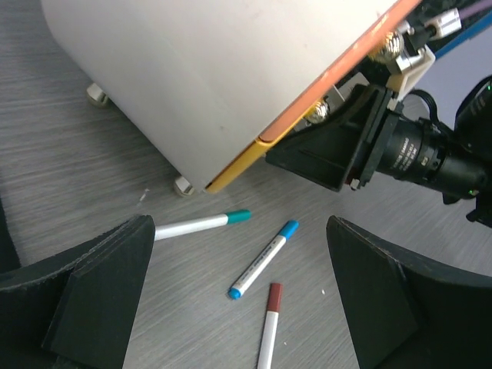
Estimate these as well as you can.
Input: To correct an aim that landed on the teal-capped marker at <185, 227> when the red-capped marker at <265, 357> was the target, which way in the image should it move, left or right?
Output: Right
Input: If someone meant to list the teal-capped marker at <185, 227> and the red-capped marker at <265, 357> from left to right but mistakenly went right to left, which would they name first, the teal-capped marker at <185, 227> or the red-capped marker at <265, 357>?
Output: The red-capped marker
